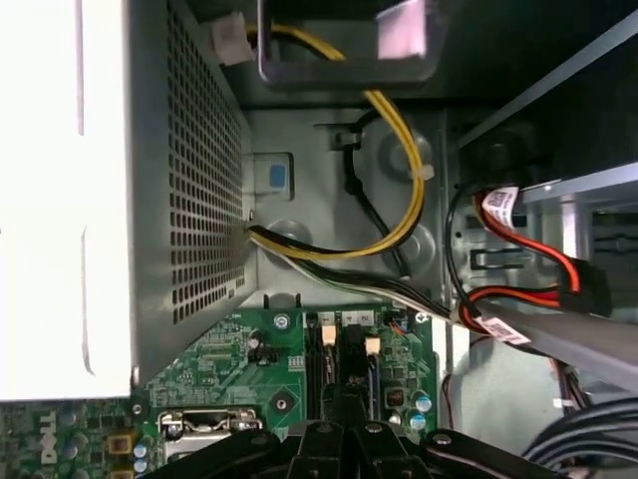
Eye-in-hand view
3D distance between the surface at column 329, row 211 and the surface at column 334, row 117 - 5.2 cm
camera-to-surface at column 92, row 49 distance - 6.4 cm
the surface at column 15, row 65 distance from lens - 6.3 cm
measured distance the surface at column 92, row 49 to the surface at column 514, row 27 - 12.6 cm
depth of the surface at column 619, row 140 - 10.4 cm
